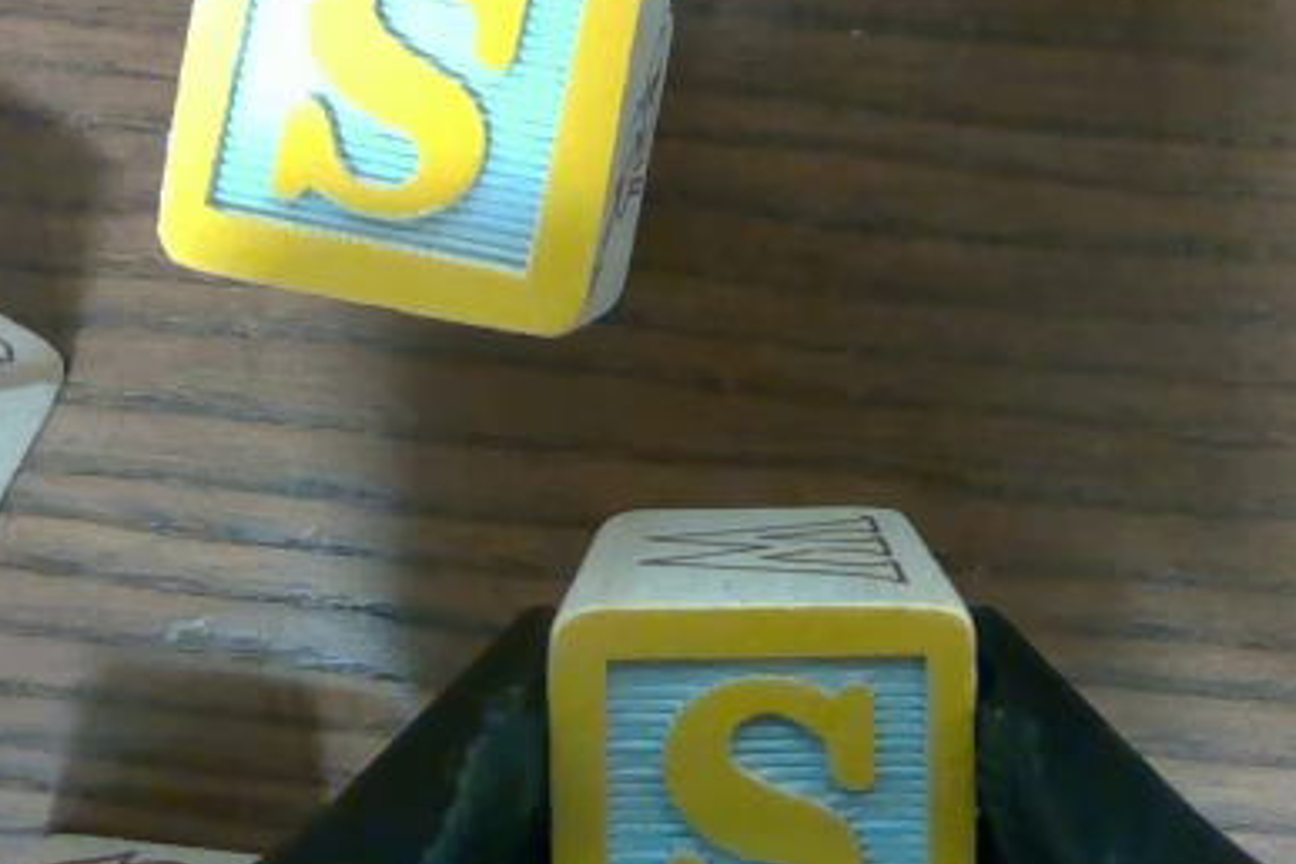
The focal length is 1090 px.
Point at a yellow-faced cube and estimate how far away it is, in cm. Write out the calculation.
Location: (765, 648)
Edge pixels: (550, 698), (972, 698)
Span in the image = 972 − 550 = 422 px
Real span ≈ 2.9 cm
Distance from the camera = focal length × real span ÷ span in the image = 1090 × 2.9 ÷ 422 = 7.5 cm
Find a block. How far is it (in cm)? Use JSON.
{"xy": [430, 21], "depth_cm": 7.4}
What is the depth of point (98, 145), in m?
0.104
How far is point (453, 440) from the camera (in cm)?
10.5
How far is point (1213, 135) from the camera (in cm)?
10.5
